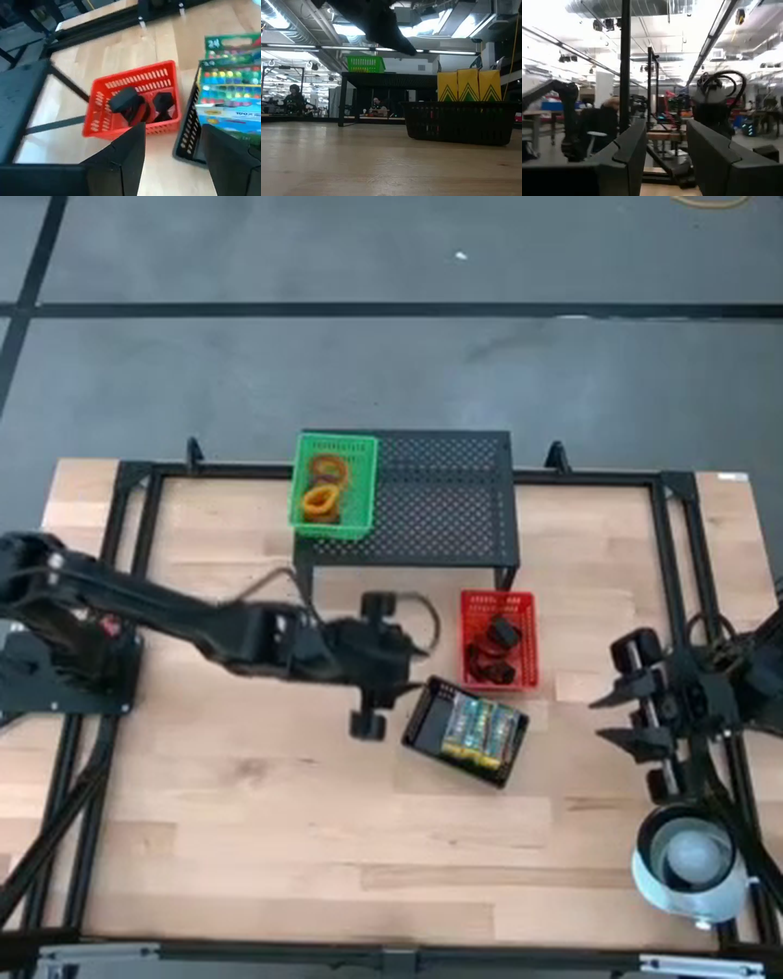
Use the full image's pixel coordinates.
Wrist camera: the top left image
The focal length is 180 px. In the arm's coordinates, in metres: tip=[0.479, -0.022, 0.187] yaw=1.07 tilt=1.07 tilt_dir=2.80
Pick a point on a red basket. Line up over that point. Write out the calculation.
Red basket: at (134, 106)
Spot straight below the gripper: (199, 191)
Gap right in the image ≈ -0.085 m
Gap up in the image ≈ 0.130 m
Image right, in the arm's axes = (cos(yaw), sin(yaw)) = (cos(1.07), sin(1.07)) = (0.480, 0.877)
Image up, in the arm's axes = (-sin(yaw), cos(yaw)) = (-0.877, 0.480)
Move = gap right · image right + gap up · image up = -0.085 · (0.480, 0.877) + 0.130 · (-0.877, 0.480) = (-0.155, -0.012) m
Goal = tip + move = (0.479, -0.022) + (-0.155, -0.012) = (0.324, -0.034) m
Length of the move = √((-0.155)² + (-0.012)²) = 0.155 m
Lined up already (within 0.02 m)? 0.155 ≥ 0.02, so no
